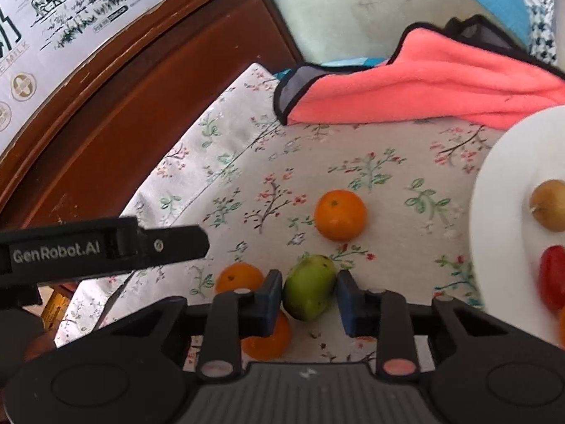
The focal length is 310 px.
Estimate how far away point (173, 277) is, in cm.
24.0
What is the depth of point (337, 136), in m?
0.268
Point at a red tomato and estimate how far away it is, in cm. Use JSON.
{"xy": [558, 278], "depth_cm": 10.3}
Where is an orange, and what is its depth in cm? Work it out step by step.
Position in the image: (340, 212)
Edge pixels: (314, 215), (366, 215)
Size in pixels = 366 - 314 = 52 px
Physical size ≈ 3.2 cm
Depth = focal length × physical size / size in pixels = 310 × 3.2 / 52 = 19.1 cm
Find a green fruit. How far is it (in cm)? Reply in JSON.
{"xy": [310, 282], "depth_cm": 12.7}
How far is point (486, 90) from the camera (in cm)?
20.5
